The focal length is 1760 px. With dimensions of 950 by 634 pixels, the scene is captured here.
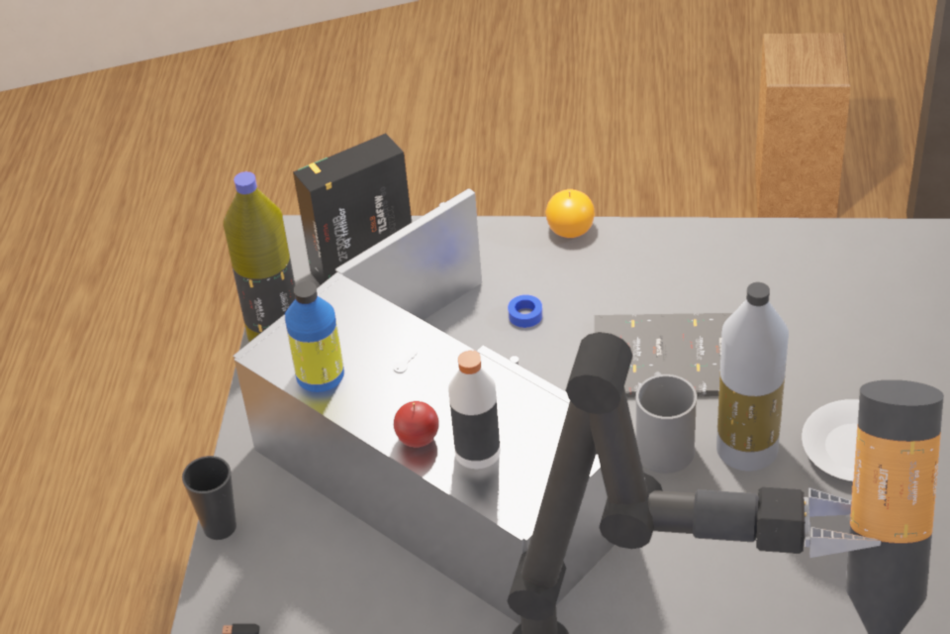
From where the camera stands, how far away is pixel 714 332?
266.4cm

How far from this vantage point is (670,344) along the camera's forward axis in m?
2.651

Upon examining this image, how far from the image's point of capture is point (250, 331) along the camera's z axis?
2693 millimetres

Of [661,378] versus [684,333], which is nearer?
[661,378]

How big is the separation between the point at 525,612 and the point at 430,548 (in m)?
0.239

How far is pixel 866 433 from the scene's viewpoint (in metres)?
1.877

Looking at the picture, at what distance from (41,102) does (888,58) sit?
86.46 inches

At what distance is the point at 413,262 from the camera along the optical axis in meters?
2.642

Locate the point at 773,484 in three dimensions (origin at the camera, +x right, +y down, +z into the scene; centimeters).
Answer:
(41.7, 23.5, 246.1)

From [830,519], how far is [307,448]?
0.727 m

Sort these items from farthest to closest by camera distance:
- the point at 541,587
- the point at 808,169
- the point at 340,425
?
the point at 808,169 > the point at 340,425 > the point at 541,587

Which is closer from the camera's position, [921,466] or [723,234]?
[921,466]

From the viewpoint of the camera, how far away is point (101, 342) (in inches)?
155.23

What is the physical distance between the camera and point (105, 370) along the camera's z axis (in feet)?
12.721

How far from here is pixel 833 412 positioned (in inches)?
99.67

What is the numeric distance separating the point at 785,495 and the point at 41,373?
232.3 centimetres

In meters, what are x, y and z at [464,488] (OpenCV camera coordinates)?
(-0.013, 0.219, 2.242)
